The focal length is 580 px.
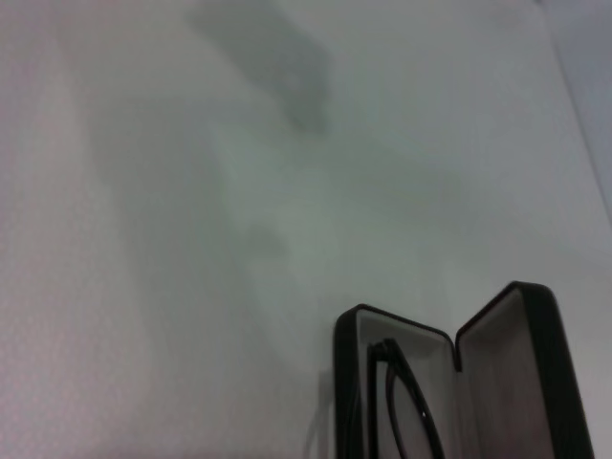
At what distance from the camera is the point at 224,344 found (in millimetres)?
222

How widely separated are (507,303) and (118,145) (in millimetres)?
176

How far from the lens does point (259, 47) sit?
0.33m

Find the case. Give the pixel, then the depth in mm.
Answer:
(521, 372), 235 mm

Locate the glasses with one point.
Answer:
(413, 389)

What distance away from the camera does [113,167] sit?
8.98 inches

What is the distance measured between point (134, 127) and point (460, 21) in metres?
0.39

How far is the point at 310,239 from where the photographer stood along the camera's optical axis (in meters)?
0.28

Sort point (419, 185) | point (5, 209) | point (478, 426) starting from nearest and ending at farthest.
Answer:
point (5, 209) → point (478, 426) → point (419, 185)

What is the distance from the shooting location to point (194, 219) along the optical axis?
0.789 feet

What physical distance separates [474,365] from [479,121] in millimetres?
245

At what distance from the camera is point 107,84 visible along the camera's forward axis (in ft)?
0.81

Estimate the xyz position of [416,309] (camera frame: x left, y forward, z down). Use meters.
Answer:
(-0.055, 0.306, 0.041)

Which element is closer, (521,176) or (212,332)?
(212,332)

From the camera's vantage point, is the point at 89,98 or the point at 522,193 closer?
the point at 89,98

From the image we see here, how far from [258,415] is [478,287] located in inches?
7.24

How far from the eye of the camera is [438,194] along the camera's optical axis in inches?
14.63

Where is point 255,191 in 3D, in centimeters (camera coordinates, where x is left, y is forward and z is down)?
(2.7, 27.1, -1.9)

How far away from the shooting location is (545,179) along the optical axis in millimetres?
487
